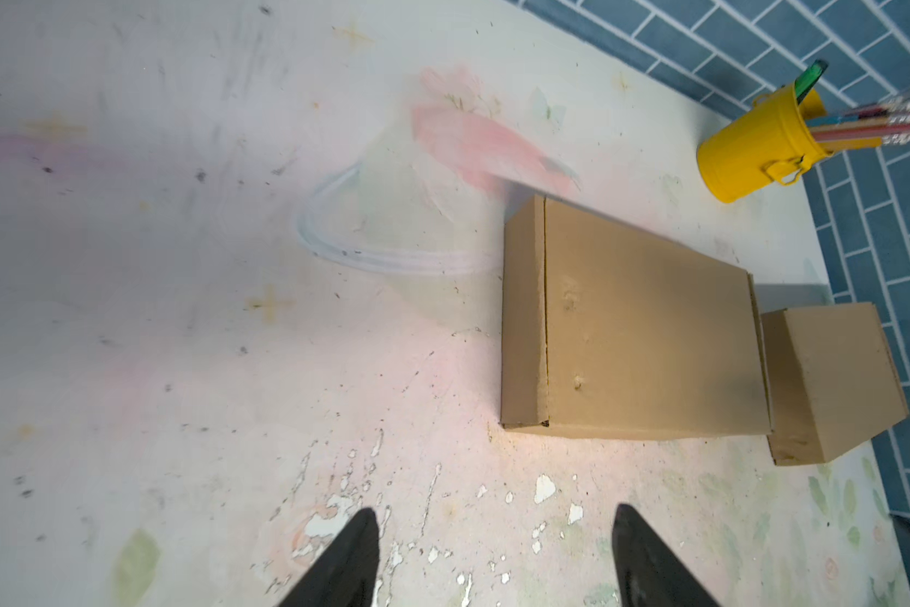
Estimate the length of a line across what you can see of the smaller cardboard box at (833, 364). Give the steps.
Physical span ≈ 17.6 cm
Endpoints: (828, 306), (841, 454)
Span in the image = √((841 - 828)² + (454 - 306)²) = 149 px
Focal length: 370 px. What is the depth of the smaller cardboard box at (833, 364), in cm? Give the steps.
Distance from the camera = focal length × physical span / span in the image = 370 × 17.6 / 149 = 43.7 cm
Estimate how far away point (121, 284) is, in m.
0.201
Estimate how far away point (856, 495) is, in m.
0.520
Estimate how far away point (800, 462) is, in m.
0.415
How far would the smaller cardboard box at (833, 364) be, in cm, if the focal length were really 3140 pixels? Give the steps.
Distance from the camera = focal length × physical span / span in the image = 3140 × 17.6 / 149 = 370.9 cm
